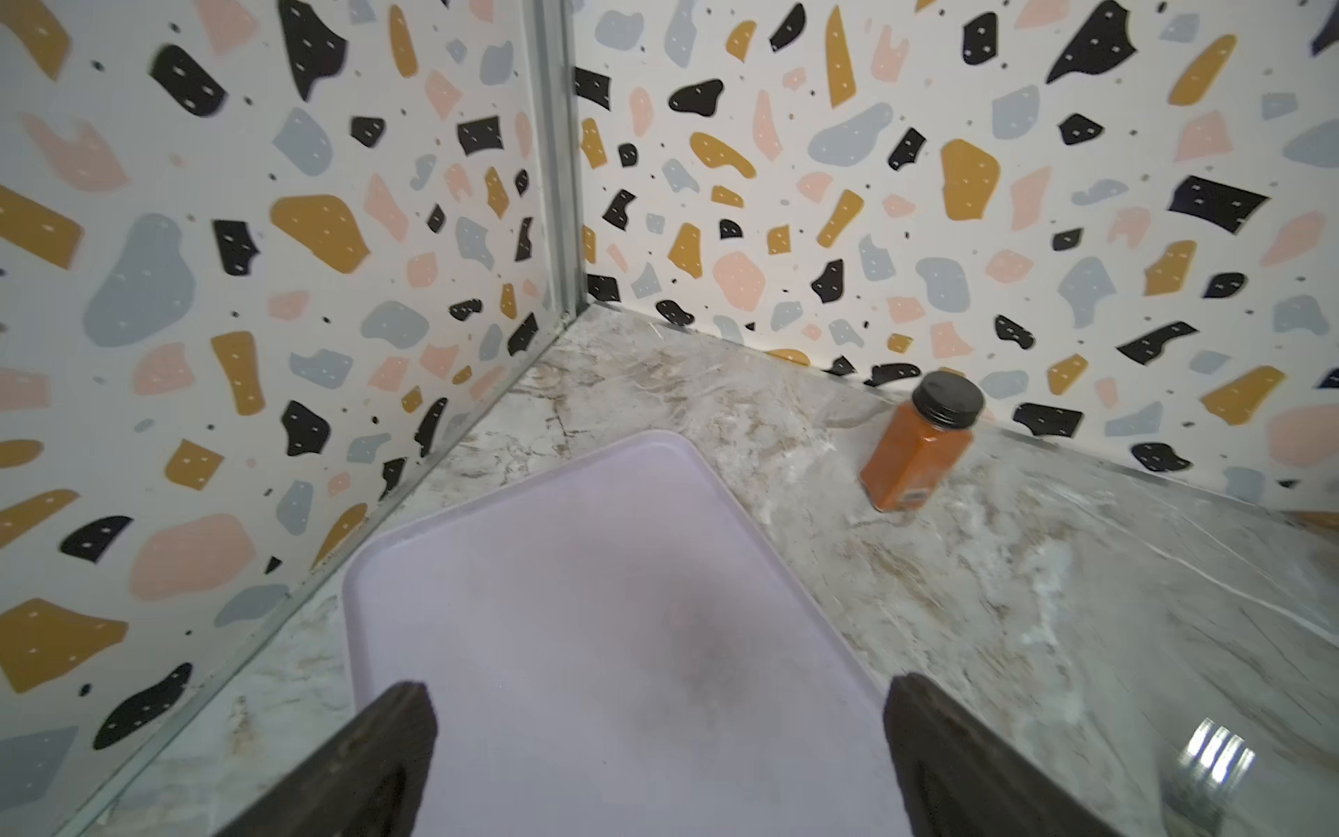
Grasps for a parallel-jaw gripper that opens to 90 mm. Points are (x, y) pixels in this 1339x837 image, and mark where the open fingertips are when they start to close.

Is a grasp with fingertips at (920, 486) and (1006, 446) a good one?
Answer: No

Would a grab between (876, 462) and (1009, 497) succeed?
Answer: No

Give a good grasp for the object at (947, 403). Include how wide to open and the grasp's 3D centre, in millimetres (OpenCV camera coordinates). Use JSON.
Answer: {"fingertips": [[883, 402], [984, 456]], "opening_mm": 71, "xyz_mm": [188, 0, 328]}

